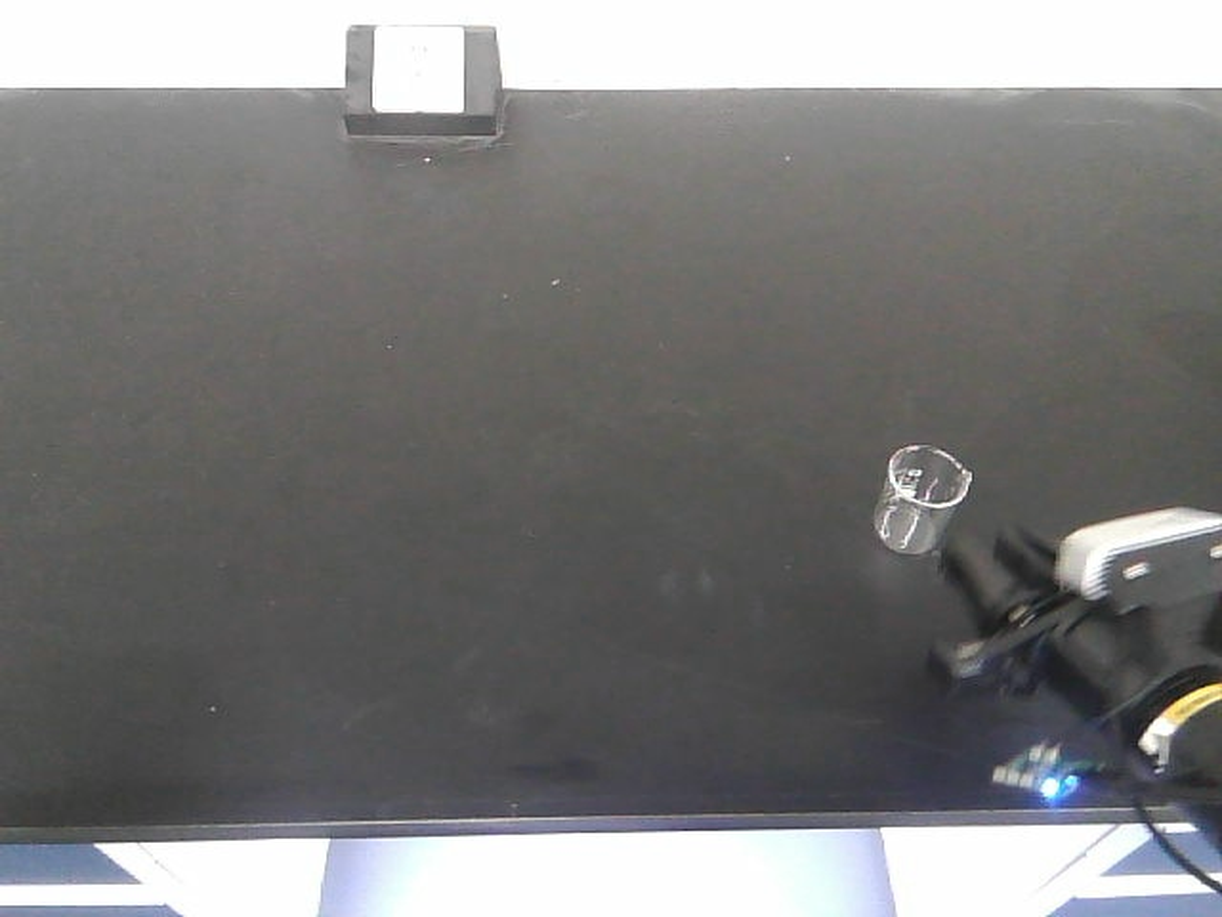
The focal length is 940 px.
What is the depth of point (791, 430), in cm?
68.3
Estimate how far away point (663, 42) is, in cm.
96.0
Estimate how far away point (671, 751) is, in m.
0.528
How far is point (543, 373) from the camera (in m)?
0.722
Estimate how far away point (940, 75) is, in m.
0.991
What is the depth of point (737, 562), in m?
0.613
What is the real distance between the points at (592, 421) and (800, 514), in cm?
16.6
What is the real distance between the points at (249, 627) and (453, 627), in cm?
12.7
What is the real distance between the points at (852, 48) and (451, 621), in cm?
73.8
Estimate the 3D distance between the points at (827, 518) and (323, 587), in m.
0.332
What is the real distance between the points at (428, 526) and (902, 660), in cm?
31.3
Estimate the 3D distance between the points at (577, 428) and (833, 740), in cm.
28.0
